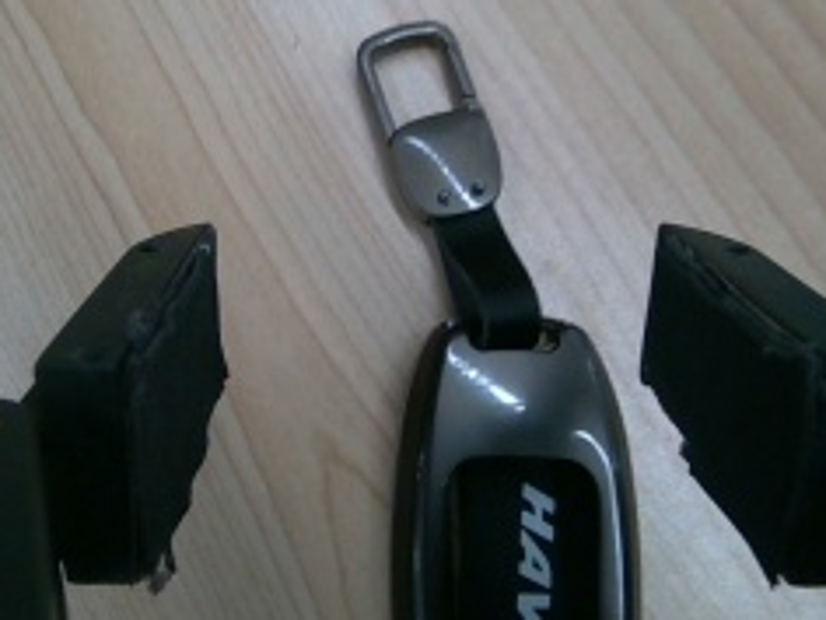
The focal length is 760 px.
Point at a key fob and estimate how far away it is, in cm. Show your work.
Location: (512, 523)
Endpoints: (397, 486), (631, 486)
Size in pixels = 631 - 397 = 234 px
Actual size: about 4.0 cm
Depth = focal length * actual size / size in pixels = 760 * 4.0 / 234 = 13.0 cm
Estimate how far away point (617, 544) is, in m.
0.13
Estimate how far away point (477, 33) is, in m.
0.16
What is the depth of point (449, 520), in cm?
12.6
